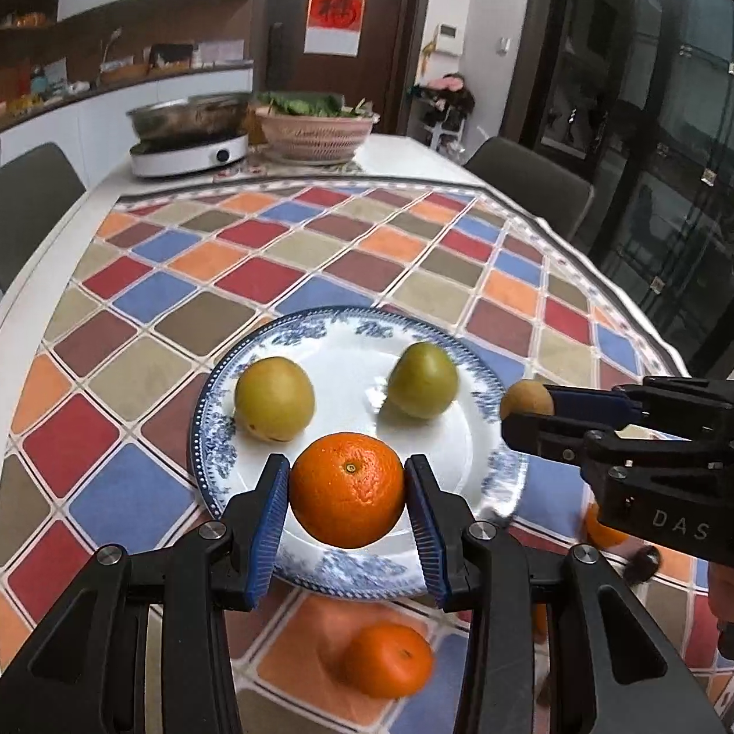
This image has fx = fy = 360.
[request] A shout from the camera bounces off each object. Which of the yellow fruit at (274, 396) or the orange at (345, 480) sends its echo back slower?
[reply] the yellow fruit
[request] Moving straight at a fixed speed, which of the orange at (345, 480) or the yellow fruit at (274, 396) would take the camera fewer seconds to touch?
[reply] the orange
